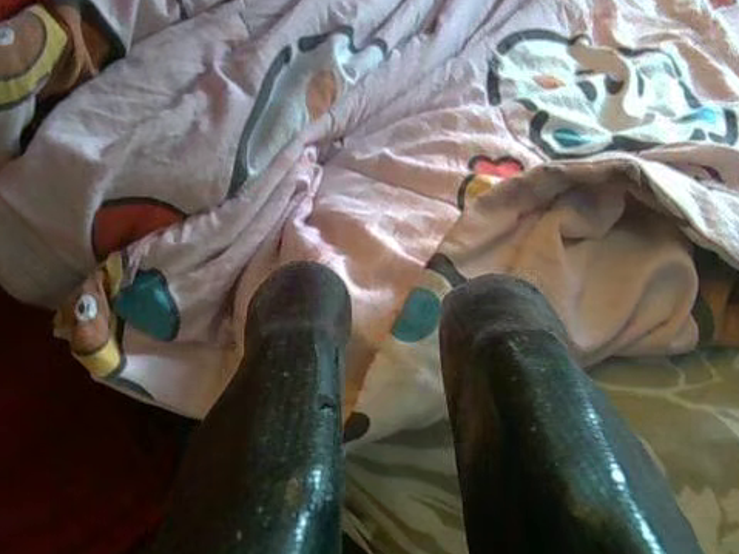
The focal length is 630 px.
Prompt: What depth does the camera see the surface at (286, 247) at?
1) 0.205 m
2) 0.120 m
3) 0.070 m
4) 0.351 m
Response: 4

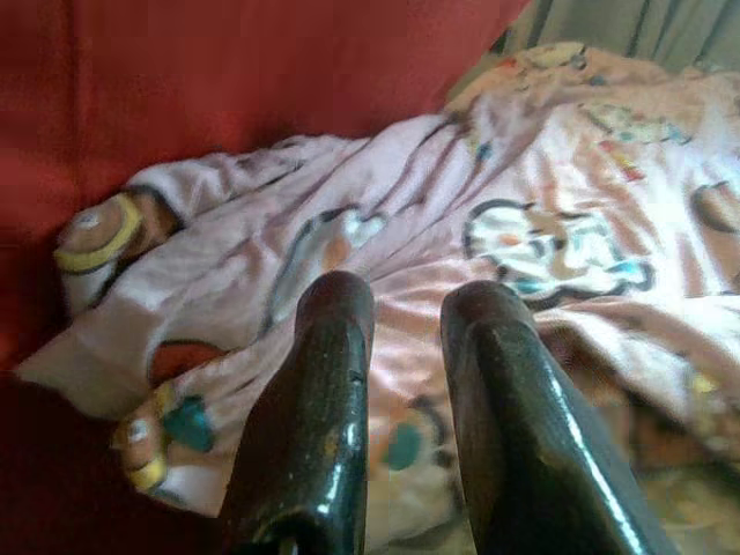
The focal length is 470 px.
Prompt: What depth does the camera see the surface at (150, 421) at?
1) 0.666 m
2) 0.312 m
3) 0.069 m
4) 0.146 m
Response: 2

